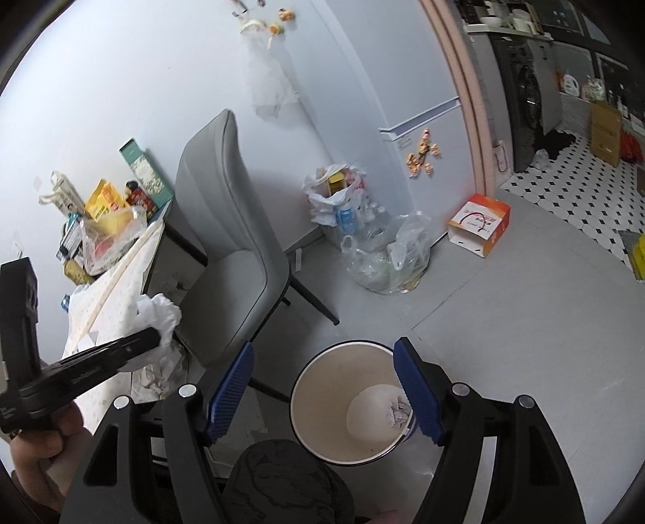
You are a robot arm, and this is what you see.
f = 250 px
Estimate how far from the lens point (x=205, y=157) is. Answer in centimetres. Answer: 69.0
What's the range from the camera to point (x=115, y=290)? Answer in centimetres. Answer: 42.8
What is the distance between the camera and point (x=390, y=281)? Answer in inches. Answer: 37.2
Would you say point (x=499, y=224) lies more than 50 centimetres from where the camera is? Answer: Yes.
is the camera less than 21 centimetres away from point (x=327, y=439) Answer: No.
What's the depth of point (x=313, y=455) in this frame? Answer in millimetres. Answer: 354
